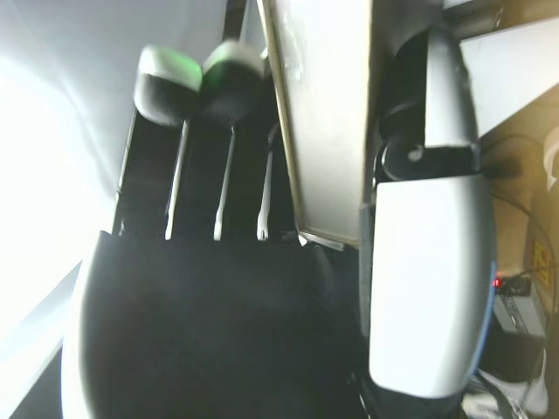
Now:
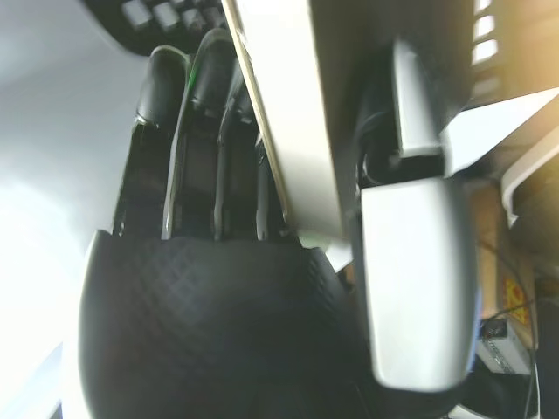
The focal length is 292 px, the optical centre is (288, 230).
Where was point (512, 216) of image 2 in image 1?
[551, 179]
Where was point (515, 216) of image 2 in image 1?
[554, 179]
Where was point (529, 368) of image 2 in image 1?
[544, 331]
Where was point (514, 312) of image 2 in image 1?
[539, 272]
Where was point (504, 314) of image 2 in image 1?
[529, 274]
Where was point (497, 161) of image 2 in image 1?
[541, 119]
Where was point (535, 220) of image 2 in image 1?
out of view
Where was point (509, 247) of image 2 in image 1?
[543, 209]
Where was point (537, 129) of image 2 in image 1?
out of view
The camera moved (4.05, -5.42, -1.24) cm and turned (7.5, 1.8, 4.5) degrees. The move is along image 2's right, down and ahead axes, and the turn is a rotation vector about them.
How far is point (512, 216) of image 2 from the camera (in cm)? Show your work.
In image 1: (551, 179)
Lens distortion: too large to triangulate
Estimated depth ≈ 79.0 cm
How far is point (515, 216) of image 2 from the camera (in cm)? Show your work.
In image 1: (554, 179)
Lens distortion: too large to triangulate
Estimated depth ≈ 78.1 cm
